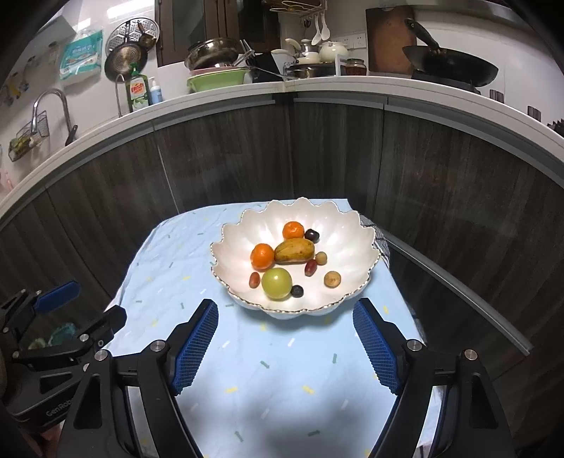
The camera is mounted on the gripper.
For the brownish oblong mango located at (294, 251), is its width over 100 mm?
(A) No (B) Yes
(A) No
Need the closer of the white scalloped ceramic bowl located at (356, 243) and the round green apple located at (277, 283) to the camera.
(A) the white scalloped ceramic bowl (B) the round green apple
(B) the round green apple
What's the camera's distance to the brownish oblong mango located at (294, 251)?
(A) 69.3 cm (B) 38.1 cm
(B) 38.1 cm
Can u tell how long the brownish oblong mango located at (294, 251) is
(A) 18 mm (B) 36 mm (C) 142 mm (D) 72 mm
(D) 72 mm
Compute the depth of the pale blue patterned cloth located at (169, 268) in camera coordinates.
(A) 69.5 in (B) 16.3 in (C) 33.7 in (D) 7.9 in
(B) 16.3 in
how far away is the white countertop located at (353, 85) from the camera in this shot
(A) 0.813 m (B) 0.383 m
(B) 0.383 m
